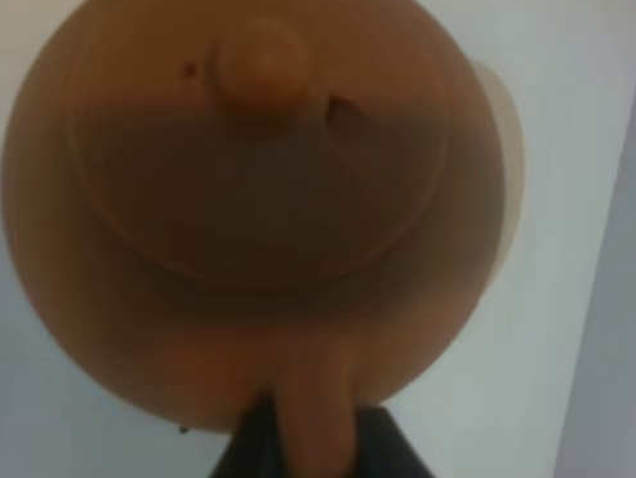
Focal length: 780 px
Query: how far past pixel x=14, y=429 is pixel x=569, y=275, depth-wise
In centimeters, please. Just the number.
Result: 22.0
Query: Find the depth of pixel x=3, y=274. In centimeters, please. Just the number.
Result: 20.6
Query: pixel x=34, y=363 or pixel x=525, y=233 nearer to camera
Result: pixel x=34, y=363
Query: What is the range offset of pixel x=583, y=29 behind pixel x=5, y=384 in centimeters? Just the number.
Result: 18.7
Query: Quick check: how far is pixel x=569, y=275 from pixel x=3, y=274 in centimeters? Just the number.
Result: 32.0
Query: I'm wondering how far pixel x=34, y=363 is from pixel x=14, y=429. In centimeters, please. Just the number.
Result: 1.9
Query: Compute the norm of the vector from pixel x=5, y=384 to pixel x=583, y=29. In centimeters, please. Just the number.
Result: 32.0
